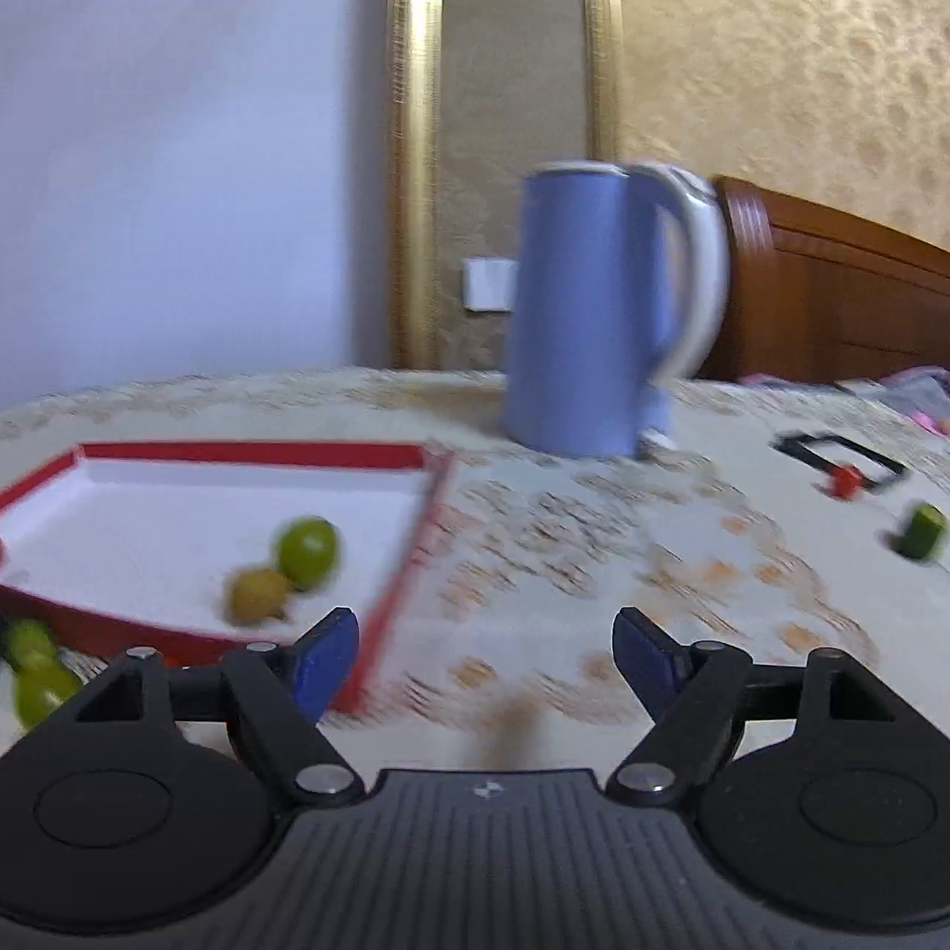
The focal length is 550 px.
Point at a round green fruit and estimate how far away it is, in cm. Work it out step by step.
Location: (303, 552)
Edge pixels: (286, 528), (330, 574)
Apparent span = sqrt((330 - 286)**2 + (574 - 528)**2) = 64 px
True span ~ 3.0 cm
Depth = focal length * true span / apparent span = 550 * 3.0 / 64 = 25.8 cm
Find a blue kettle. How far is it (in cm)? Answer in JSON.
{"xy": [600, 331], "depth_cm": 39.0}
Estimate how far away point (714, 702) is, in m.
0.072
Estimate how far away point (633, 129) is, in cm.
87.6
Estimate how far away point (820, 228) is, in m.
0.936
